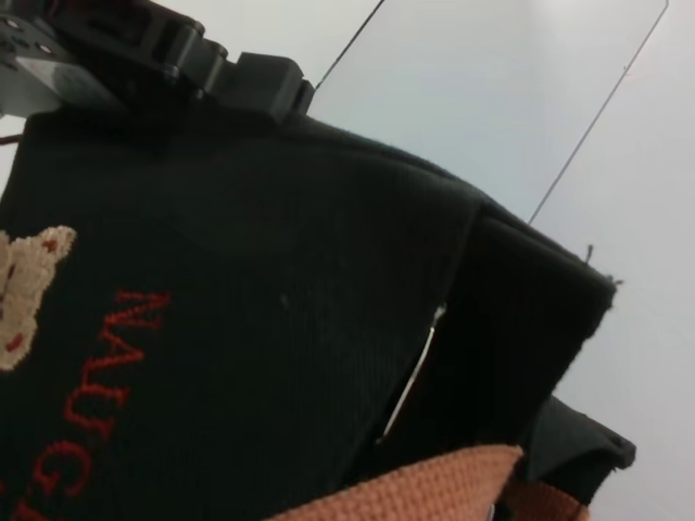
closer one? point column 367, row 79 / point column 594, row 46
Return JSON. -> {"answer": "point column 594, row 46"}
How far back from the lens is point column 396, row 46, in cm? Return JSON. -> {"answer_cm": 83.4}
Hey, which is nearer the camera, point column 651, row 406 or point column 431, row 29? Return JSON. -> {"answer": "point column 651, row 406"}
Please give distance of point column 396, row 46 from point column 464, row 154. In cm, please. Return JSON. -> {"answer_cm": 20.6}
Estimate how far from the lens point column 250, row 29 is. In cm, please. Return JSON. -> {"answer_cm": 78.9}
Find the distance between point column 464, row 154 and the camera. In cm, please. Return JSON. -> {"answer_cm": 71.8}
